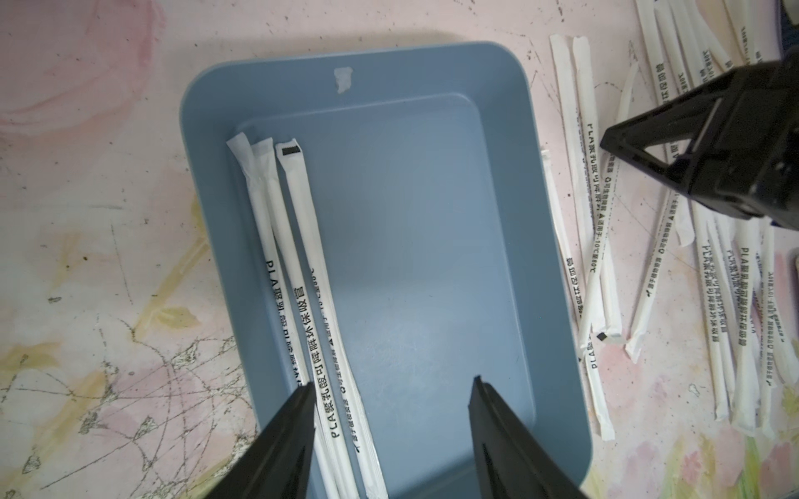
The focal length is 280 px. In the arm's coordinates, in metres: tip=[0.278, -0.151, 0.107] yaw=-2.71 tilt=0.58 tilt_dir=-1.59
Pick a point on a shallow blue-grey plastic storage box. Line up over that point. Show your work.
Shallow blue-grey plastic storage box: pixel (420, 146)
Going straight down, the gripper lands at: (358, 335)
Gap right in the picture ~ 0.041 m
Gap up in the picture ~ 0.117 m
Picture right, in the arm's axes = (cos(yaw), sin(yaw)) = (cos(-2.71), sin(-2.71)) = (-0.908, -0.418)
Picture up, in the arm's axes = (-sin(yaw), cos(yaw)) = (0.418, -0.908)
Move = gap right * picture right + gap up * picture up = 0.041 * (-0.908, -0.418) + 0.117 * (0.418, -0.908) = (0.012, -0.123) m
Goal = tip + move = (0.278, -0.151) + (0.012, -0.123) = (0.290, -0.274) m
Length of the move = sqrt(0.012**2 + (-0.123)**2) = 0.124 m
Lined up before moving (within 0.02 m)? 0.124 >= 0.02, so no
